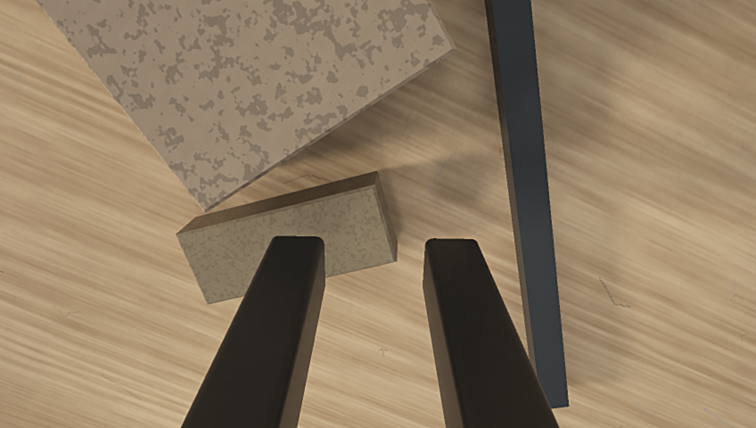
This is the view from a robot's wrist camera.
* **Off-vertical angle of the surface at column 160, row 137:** 90 degrees
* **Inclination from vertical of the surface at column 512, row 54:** 90 degrees
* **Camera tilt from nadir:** 21 degrees
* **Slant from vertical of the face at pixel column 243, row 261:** 90 degrees
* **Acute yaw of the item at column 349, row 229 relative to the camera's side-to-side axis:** 15 degrees
